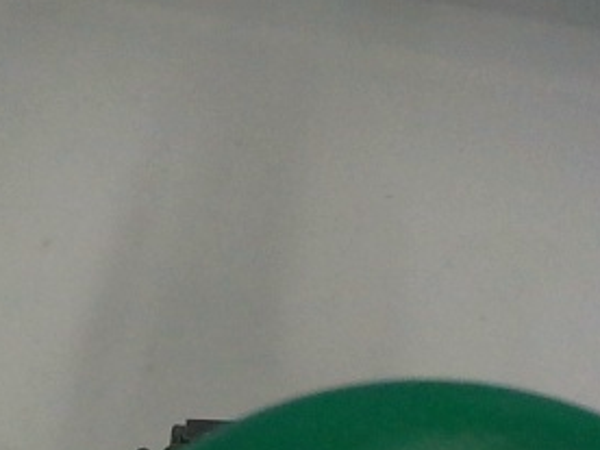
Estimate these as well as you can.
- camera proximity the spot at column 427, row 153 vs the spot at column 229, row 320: the spot at column 229, row 320
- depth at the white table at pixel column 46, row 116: 0.352 meters
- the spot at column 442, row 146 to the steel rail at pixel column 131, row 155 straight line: not visible
